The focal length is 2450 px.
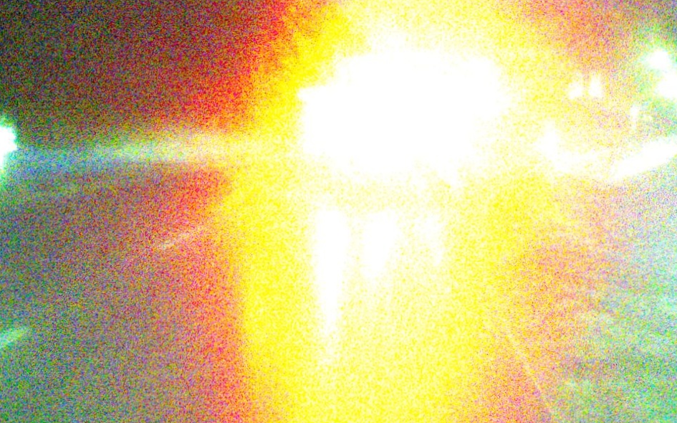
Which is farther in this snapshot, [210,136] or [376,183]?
[210,136]

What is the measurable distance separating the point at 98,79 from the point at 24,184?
58.8ft

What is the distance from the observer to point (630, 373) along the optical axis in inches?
554

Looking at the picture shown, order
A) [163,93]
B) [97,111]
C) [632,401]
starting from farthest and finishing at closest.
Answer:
[163,93] → [97,111] → [632,401]

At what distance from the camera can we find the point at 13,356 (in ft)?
46.6

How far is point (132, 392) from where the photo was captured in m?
12.2

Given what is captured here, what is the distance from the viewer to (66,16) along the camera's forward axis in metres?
52.2

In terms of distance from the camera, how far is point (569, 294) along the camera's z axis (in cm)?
1750

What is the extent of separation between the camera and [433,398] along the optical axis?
12616 millimetres

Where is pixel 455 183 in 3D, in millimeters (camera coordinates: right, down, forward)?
(1607, -376, 33635)

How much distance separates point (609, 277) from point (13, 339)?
19.2ft

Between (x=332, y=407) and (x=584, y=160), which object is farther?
(x=584, y=160)

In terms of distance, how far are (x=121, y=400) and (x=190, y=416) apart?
56 cm

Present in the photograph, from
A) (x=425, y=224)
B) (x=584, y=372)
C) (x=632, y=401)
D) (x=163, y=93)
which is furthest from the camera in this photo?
(x=163, y=93)

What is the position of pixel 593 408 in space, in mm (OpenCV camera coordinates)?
(1248, 956, 12094)

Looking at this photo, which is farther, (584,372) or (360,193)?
(360,193)

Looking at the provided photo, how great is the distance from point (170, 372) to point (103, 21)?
3856 centimetres

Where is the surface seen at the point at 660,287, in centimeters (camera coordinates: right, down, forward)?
(252, 59, 1930)

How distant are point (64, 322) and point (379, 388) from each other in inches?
119

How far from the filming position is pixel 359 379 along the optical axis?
13318 mm

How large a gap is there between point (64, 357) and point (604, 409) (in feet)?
12.9

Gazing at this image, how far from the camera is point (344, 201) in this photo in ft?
110

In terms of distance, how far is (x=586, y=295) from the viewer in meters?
17.2
